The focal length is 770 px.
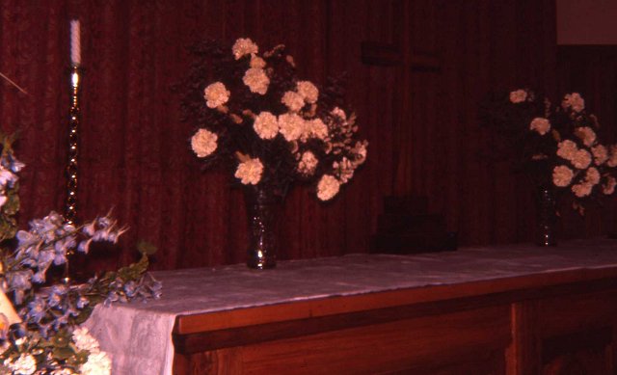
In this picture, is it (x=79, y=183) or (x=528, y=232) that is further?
(x=528, y=232)

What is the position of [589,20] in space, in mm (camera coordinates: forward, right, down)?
(4348, 1581, -938)

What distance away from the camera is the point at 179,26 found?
2633mm

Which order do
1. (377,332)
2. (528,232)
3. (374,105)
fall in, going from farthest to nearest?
(528,232) → (374,105) → (377,332)

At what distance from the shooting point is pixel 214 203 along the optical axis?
2740mm

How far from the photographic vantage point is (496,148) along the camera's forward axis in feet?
12.4

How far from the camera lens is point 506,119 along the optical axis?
350 centimetres

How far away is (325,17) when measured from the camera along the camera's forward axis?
3100 mm

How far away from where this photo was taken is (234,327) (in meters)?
1.70

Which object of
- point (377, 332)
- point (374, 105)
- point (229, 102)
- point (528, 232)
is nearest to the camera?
point (377, 332)

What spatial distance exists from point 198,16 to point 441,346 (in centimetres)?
138

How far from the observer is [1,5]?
2238 mm

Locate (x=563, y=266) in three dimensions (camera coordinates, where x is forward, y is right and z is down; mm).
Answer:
(2635, 869, 269)

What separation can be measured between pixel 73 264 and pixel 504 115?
207cm

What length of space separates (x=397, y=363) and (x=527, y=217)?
6.84ft

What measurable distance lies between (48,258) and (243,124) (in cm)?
109

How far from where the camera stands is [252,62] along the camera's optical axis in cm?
248

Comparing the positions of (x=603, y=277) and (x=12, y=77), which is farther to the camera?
(x=603, y=277)

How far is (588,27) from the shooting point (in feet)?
14.2

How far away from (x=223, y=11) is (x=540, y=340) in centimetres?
157

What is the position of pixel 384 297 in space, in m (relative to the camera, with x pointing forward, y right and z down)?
(2.01, 0.20, 0.29)

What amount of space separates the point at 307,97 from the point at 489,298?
0.85m

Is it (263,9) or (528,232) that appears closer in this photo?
(263,9)
